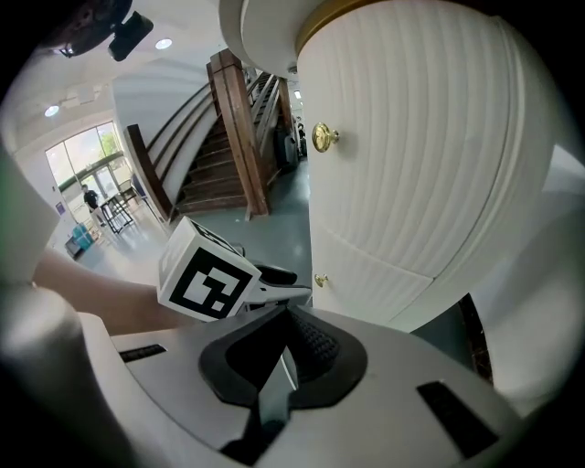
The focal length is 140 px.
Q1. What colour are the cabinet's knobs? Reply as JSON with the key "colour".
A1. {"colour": "gold"}

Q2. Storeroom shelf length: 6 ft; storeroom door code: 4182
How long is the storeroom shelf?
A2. 6 ft

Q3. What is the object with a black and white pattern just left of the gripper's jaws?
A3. A white cube with printed markers

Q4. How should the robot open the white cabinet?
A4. Grip the knob firmly and pull it gently, leaving room for the door to swing.

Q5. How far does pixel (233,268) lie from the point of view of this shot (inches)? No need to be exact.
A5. 4

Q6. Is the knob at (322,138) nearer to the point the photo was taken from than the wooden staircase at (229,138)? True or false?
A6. true

